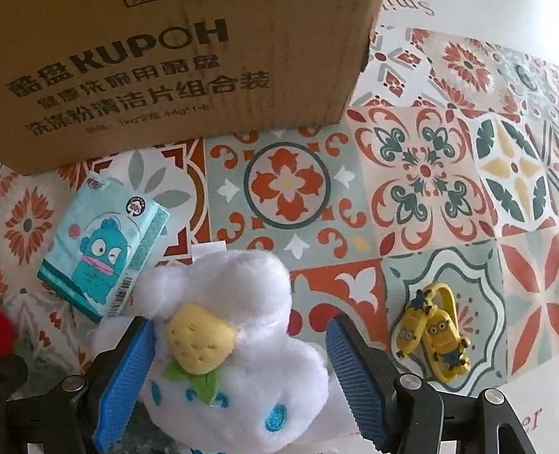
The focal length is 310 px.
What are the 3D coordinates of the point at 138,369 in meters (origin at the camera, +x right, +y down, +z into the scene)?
(-0.046, 0.048, 0.089)

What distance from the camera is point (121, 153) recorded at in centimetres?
18.1

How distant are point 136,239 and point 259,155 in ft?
0.284

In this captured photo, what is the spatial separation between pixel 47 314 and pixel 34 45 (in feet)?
0.531

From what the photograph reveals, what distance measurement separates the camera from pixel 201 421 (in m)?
0.100

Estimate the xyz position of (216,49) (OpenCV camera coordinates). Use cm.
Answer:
(-2.3, -7.3, 11.0)

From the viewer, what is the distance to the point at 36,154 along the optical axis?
151mm

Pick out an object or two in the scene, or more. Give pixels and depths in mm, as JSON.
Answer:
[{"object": "patterned tablecloth", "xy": [437, 173], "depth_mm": 184}, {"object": "white plush toy", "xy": [235, 370], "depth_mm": 100}, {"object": "large cardboard box", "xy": [154, 32], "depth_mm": 94}, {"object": "yellow Minion keychain", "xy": [437, 336], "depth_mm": 142}, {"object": "tissue pack", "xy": [103, 244], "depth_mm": 140}]

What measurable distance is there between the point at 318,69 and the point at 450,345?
0.151 m

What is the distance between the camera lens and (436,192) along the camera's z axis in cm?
18.1

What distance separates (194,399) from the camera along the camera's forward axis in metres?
0.100

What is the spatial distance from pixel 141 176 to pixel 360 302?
149 mm

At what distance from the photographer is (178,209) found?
0.572 feet

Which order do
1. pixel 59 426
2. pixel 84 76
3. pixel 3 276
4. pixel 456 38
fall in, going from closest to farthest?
pixel 59 426, pixel 84 76, pixel 3 276, pixel 456 38

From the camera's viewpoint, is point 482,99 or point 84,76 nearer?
point 84,76

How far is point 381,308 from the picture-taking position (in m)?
0.163

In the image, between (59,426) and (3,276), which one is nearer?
(59,426)

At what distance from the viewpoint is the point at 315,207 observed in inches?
6.93
